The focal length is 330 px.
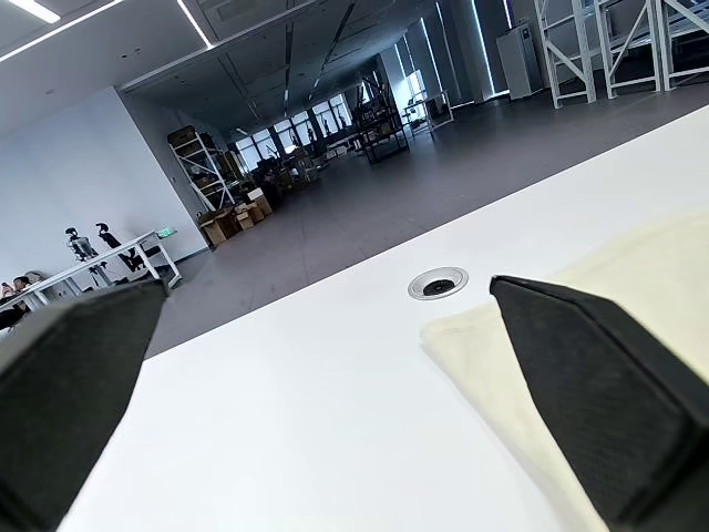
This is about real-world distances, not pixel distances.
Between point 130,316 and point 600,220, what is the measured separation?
0.431 meters

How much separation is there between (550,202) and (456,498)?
398mm

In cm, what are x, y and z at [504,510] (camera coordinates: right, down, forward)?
(7.7, 11.6, 16.9)

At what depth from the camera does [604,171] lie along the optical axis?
46.2 cm

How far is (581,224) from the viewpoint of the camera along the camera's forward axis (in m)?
0.368

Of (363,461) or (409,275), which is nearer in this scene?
(363,461)

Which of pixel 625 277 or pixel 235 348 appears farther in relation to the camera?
pixel 235 348

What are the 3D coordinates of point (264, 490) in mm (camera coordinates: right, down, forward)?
(-62, 148, 237)

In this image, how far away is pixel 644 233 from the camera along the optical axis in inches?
12.17

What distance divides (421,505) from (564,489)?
73 millimetres

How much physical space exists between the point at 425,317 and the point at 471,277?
74mm

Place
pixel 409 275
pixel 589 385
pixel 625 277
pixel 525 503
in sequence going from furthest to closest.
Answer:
pixel 409 275
pixel 625 277
pixel 525 503
pixel 589 385

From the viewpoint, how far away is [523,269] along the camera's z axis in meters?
0.337

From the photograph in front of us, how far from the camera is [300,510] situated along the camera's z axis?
0.700ft

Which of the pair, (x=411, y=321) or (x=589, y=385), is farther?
(x=411, y=321)

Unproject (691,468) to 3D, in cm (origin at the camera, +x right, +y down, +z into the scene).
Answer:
(4.4, 2.4, 4.2)

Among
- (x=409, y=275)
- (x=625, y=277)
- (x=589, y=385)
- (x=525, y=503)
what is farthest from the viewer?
(x=409, y=275)

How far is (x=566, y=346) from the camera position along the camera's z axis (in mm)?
67

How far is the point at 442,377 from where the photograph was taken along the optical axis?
0.854ft

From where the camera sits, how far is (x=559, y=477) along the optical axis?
6.76 inches

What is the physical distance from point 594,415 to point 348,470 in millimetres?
199

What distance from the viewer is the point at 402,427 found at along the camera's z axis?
0.774 ft

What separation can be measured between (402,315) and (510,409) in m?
0.158
